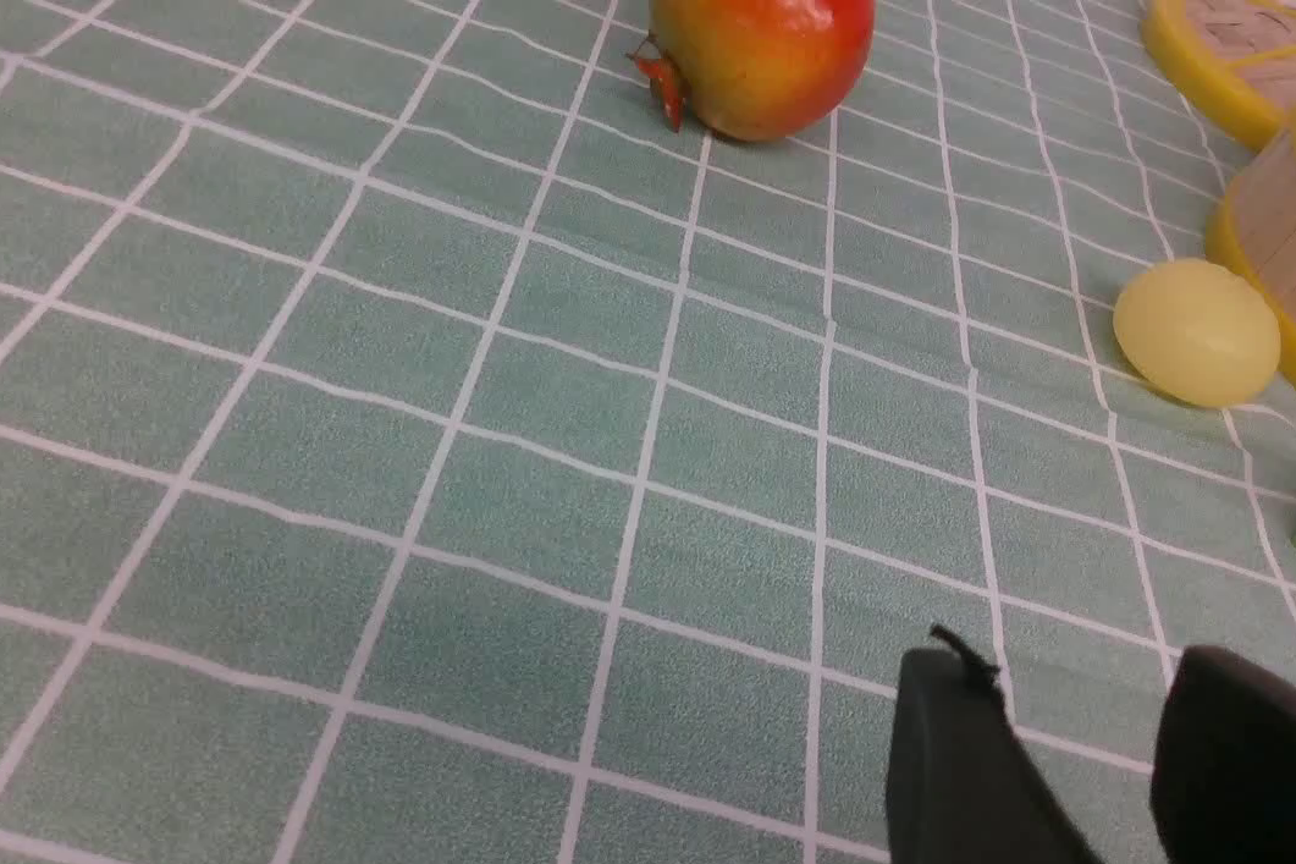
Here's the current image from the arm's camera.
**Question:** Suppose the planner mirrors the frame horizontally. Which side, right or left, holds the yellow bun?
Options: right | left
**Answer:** left

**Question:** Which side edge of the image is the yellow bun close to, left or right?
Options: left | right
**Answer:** right

